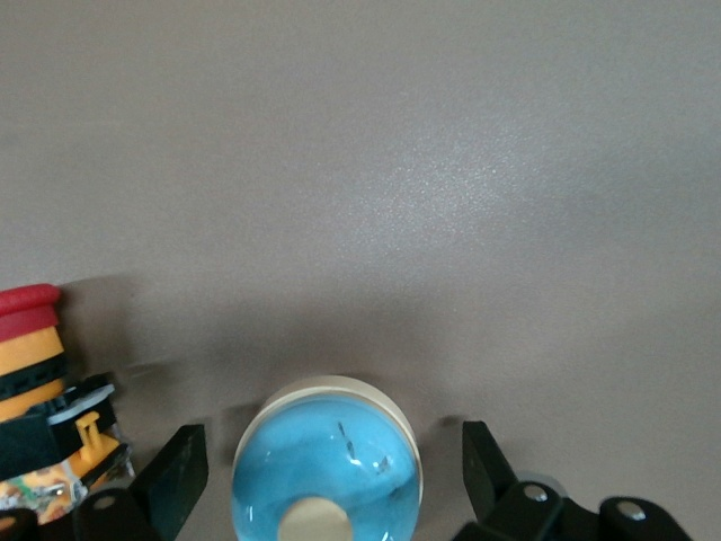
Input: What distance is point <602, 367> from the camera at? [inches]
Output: 6.2 in
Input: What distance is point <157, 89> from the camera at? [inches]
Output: 6.0 in
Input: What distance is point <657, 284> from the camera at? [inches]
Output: 6.1 in
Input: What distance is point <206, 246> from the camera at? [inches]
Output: 6.1 in
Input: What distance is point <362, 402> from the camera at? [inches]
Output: 5.5 in
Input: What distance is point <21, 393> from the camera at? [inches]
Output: 5.0 in
